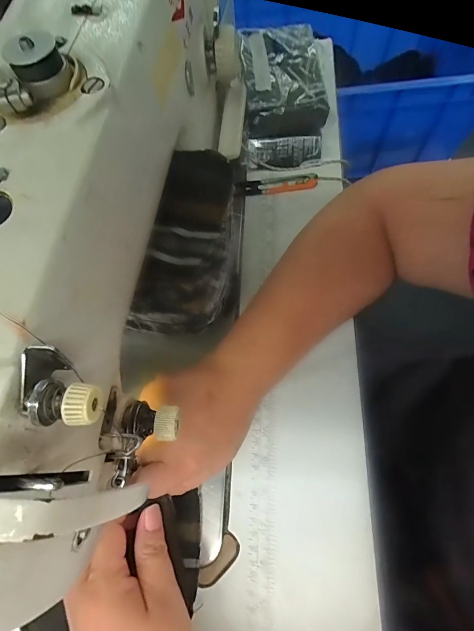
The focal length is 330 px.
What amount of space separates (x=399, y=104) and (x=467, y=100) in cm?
12.9

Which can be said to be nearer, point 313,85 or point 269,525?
point 269,525

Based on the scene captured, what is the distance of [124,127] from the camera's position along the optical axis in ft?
0.605

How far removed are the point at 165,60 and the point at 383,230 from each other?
0.686 ft

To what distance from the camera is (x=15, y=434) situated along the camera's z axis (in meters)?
0.118

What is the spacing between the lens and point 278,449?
0.298m

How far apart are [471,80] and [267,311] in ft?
1.886

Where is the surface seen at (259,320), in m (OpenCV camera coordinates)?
(0.019, 0.004, 0.288)

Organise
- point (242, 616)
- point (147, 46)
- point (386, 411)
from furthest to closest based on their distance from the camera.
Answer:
point (386, 411)
point (242, 616)
point (147, 46)

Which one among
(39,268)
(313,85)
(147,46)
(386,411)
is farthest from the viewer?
(386,411)

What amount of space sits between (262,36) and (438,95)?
1.114 feet

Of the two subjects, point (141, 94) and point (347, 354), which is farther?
point (347, 354)

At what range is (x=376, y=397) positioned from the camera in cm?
43.0

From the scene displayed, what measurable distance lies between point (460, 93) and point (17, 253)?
716 mm

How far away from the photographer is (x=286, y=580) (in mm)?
263

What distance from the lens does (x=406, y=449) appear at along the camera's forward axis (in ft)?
1.394

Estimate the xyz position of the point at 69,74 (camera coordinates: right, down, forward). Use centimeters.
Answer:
(-8.3, -12.0, 16.6)

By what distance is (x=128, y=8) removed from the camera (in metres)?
0.193

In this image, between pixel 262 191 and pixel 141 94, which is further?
pixel 262 191

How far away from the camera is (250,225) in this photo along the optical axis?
388mm

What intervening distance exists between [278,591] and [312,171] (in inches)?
16.31

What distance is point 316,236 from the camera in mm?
297

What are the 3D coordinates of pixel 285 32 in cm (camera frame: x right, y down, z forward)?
(5.6, -32.5, 38.3)
